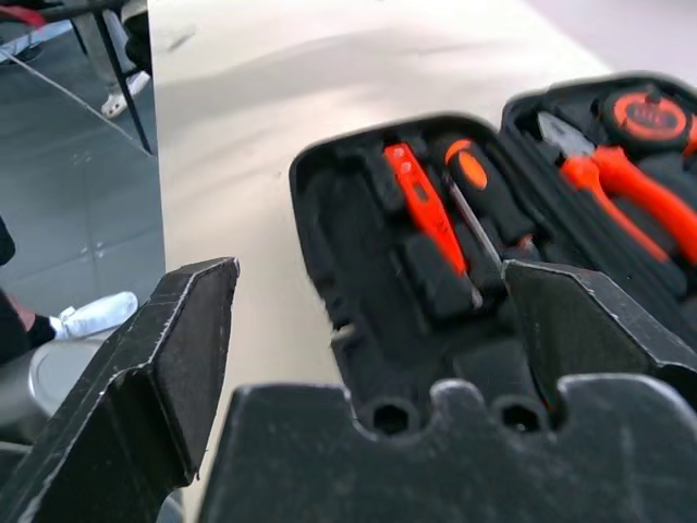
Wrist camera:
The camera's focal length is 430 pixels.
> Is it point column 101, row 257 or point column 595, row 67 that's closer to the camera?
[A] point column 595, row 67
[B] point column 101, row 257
A
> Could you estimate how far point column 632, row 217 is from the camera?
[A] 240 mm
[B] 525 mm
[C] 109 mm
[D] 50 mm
A
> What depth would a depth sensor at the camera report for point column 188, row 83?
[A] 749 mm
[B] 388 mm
B
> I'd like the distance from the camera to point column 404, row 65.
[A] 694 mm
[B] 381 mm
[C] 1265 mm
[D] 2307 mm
B
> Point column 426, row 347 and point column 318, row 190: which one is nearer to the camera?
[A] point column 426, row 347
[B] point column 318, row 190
A
